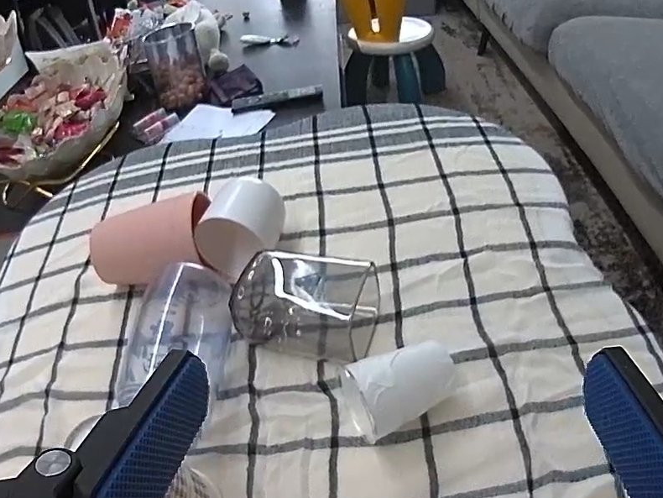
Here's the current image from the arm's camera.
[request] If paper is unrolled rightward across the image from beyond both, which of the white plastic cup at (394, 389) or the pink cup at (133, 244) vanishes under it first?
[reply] The pink cup
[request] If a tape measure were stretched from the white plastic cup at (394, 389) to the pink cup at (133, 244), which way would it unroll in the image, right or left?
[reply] Left
